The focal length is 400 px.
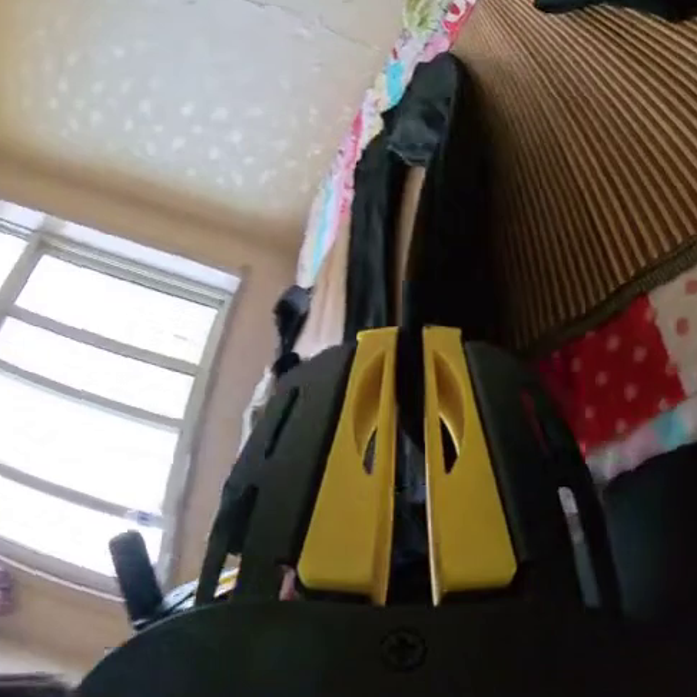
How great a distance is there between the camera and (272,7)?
124.7cm

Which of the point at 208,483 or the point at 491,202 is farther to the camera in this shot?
the point at 208,483

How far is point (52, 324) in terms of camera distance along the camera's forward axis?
2015 millimetres

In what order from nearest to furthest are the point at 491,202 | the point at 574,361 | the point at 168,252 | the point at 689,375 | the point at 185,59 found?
the point at 689,375 → the point at 574,361 → the point at 491,202 → the point at 185,59 → the point at 168,252

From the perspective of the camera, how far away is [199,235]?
2.307 meters

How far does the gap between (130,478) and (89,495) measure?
0.780ft

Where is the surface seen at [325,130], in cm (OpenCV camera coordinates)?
(-12.7, -100.8, 172.5)

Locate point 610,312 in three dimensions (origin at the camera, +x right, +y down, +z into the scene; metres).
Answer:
(0.154, -0.021, 0.205)

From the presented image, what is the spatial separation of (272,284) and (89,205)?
128.7 centimetres

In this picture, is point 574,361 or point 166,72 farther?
point 166,72

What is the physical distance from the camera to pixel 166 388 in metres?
2.129

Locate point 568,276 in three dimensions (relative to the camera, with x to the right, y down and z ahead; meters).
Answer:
(0.150, -0.049, 0.246)

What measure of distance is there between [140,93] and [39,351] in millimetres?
1468

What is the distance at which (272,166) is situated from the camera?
1948mm

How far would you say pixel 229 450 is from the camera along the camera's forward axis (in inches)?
75.88

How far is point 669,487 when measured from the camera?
0.168 metres

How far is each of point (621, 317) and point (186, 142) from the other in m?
2.226

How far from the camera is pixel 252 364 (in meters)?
2.114

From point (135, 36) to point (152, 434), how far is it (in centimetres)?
193.5

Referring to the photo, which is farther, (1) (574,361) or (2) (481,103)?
(2) (481,103)

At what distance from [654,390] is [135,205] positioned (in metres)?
2.699

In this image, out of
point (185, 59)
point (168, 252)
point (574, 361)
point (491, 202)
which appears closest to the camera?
point (574, 361)

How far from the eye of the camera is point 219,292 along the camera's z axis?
2.428 metres
